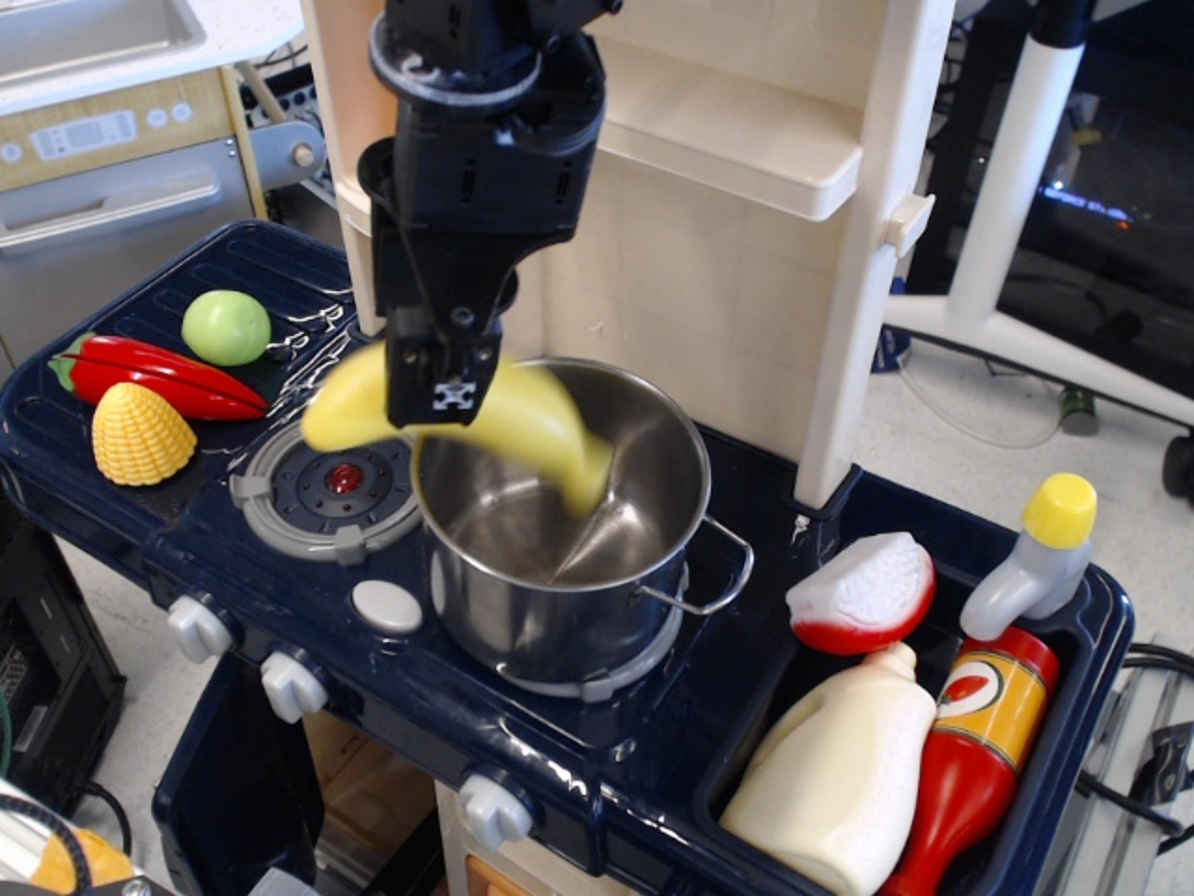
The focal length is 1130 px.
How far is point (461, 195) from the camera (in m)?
0.284
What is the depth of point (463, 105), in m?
0.256
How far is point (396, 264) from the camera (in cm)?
35.2
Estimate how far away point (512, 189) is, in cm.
28.6
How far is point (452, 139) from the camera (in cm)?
27.0
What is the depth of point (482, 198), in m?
0.287
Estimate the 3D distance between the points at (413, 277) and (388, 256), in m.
0.012
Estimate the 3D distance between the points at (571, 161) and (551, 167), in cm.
0.5
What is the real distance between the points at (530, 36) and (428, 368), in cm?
8.9
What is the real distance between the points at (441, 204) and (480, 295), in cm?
2.6
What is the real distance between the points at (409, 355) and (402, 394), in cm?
1.8
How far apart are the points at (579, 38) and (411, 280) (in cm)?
10.7
